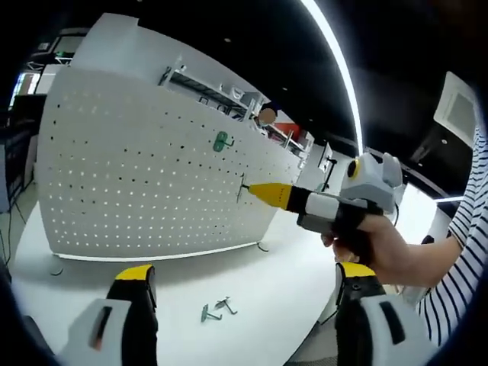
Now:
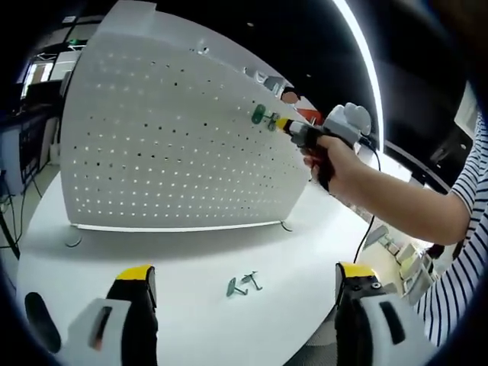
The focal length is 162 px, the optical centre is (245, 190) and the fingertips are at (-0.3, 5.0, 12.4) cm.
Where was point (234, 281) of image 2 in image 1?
[207, 308]
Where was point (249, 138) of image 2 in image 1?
[226, 158]
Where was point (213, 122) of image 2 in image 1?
[190, 144]
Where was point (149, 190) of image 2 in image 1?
[121, 221]
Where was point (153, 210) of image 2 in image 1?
[126, 242]
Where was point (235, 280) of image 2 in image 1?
[208, 306]
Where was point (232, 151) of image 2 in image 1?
[209, 172]
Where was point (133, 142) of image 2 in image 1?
[109, 169]
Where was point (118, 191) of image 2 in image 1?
[93, 223]
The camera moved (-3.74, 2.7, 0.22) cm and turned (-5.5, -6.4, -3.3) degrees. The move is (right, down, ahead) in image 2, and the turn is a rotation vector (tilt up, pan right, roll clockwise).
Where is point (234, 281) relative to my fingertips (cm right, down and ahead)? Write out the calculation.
Match in image 1: (207, 308)
Lens distortion: too large to triangulate
Depth ≈ 27.9 cm
Right of the camera ≈ -2.1 cm
Down from the camera ≈ 17.9 cm
From the fingertips = (right, down, depth) − fingertips = (-2.1, 17.9, 27.9) − (-0.3, 5.0, 12.4) = (-1.8, 12.9, 15.5) cm
Would the fingertips close on that exact spot? no
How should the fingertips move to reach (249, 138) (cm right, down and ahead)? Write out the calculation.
Match in image 1: (226, 158)
Lens distortion: small
With the camera's turn undone = (226, 158) rotated by (5.5, 6.4, 3.3) degrees = (246, 141)
Parallax in x = 246 − 249 = -3 px, too small to triangulate
Depth ≈ 33.8 cm
Right of the camera ≈ 1.0 cm
Down from the camera ≈ -11.2 cm
From the fingertips = (right, down, depth) − fingertips = (1.0, -11.2, 33.8) − (-0.3, 5.0, 12.4) = (1.3, -16.2, 21.4) cm
Would the fingertips close on that exact spot? no
